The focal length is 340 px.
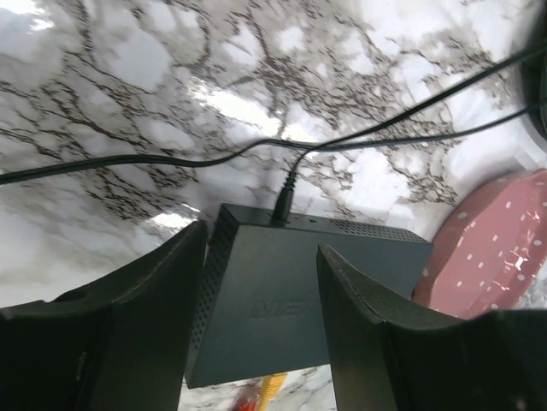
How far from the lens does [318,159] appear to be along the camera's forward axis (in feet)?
0.63

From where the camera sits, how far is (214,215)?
0.17 m

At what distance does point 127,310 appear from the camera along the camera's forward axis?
7.2cm

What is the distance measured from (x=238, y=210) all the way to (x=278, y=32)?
85mm

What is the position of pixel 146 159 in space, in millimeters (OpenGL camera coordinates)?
(-57, 22, -146)

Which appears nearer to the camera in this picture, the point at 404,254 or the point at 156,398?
the point at 156,398

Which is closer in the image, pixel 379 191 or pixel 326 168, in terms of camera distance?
pixel 326 168

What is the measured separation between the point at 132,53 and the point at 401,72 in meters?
0.15

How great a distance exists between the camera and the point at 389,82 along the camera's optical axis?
193mm

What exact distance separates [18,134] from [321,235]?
0.458ft

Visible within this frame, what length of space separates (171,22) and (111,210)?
3.23 inches

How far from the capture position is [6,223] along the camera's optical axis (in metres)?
0.13

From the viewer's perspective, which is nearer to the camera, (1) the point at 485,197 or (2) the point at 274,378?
(2) the point at 274,378

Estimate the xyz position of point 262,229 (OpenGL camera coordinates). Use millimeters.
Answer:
(-6, -9, -160)

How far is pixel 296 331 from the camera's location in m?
0.20

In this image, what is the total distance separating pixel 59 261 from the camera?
14.5cm

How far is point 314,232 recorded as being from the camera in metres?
0.18
